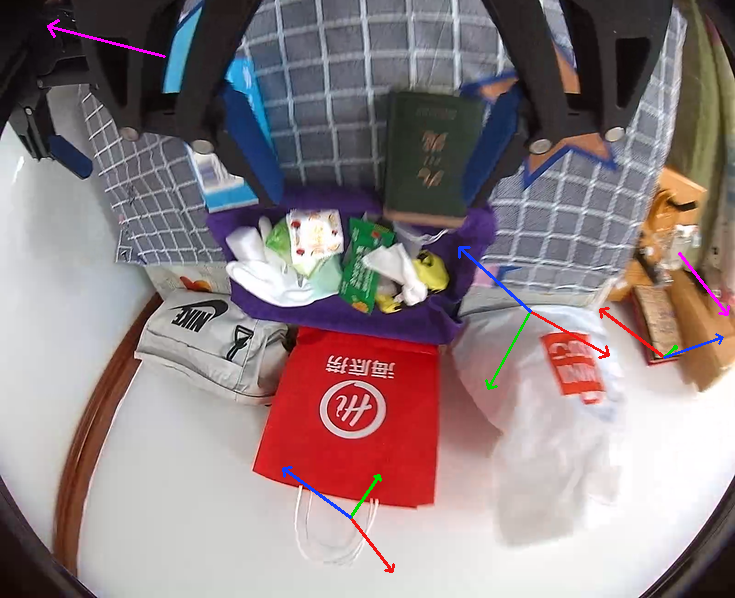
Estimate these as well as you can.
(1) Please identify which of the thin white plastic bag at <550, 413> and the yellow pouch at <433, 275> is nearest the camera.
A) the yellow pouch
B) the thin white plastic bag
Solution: B) the thin white plastic bag
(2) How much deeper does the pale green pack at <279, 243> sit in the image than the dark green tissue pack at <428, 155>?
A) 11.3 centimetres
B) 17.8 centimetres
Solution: A) 11.3 centimetres
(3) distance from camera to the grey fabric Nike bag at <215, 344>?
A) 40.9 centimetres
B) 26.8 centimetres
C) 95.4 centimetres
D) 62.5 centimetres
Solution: A) 40.9 centimetres
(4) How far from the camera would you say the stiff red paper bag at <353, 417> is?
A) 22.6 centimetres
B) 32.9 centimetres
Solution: B) 32.9 centimetres
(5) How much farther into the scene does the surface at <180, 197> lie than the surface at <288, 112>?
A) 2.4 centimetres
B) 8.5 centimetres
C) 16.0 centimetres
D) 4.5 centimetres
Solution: B) 8.5 centimetres
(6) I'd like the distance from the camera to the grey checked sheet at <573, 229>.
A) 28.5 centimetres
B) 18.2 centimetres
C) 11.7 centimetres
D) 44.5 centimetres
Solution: A) 28.5 centimetres
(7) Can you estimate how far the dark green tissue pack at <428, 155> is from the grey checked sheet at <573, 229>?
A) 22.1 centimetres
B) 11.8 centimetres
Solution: A) 22.1 centimetres
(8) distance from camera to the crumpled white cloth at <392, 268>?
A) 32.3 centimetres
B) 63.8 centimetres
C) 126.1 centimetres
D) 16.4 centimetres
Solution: A) 32.3 centimetres
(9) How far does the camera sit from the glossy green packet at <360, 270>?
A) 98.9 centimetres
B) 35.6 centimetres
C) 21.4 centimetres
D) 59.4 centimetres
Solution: B) 35.6 centimetres
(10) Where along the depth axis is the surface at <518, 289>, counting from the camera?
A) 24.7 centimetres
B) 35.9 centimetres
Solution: B) 35.9 centimetres
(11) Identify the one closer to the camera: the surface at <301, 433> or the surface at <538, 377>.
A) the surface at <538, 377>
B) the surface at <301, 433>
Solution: A) the surface at <538, 377>
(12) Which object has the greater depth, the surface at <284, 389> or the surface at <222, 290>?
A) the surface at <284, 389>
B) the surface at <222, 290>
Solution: B) the surface at <222, 290>
